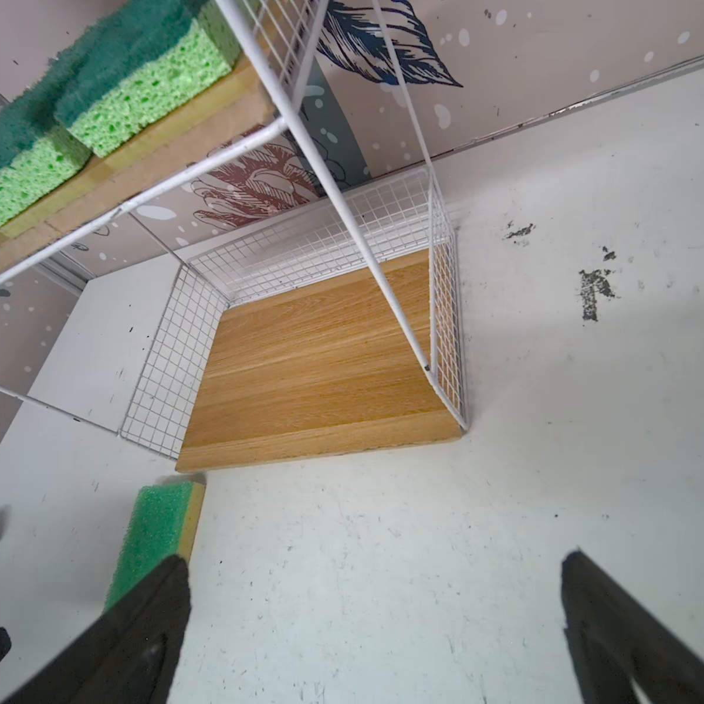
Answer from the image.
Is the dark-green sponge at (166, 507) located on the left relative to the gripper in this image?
Yep

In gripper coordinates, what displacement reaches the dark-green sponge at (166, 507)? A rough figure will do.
Left: 8 inches, down: 8 inches, forward: 8 inches

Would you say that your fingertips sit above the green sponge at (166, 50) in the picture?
Nope

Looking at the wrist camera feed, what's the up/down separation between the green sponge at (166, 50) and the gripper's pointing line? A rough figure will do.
Up: 4 inches

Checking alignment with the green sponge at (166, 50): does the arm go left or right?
Left

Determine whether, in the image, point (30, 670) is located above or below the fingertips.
Below

